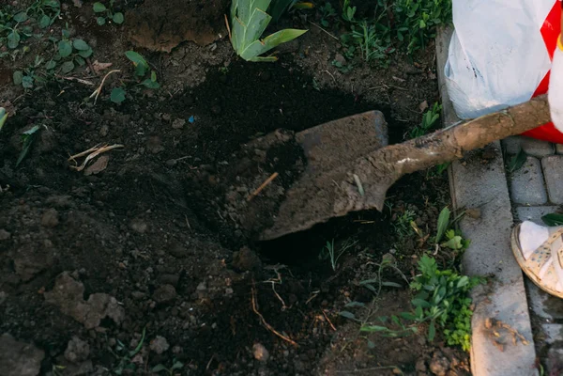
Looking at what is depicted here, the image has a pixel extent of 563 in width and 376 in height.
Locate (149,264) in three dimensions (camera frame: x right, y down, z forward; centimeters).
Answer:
(-50, 29, 246)

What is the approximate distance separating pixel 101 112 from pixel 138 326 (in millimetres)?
1141

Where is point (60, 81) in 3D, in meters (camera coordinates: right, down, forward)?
(-1.05, -0.51, 3.07)

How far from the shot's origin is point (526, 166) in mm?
2902

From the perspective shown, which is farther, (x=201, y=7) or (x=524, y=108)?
(x=201, y=7)

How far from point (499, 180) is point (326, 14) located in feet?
4.19

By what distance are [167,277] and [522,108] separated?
1.58 m

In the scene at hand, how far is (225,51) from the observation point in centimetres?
321

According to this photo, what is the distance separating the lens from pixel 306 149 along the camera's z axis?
2912 millimetres

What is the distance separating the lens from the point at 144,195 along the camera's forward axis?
265 centimetres

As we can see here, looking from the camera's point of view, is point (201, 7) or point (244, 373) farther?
point (201, 7)

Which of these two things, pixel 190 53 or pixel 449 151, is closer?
pixel 449 151

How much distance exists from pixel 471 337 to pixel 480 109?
1088mm

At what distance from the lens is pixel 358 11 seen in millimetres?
3400

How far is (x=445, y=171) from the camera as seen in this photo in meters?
2.93

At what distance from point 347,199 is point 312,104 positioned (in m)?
0.60

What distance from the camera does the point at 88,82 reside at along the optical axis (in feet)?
10.1

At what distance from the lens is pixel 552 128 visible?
112 inches

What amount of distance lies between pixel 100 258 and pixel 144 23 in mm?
1278

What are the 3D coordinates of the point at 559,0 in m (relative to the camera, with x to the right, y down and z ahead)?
(1.19, -0.80, 2.76)

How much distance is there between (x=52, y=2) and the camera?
3.25 meters
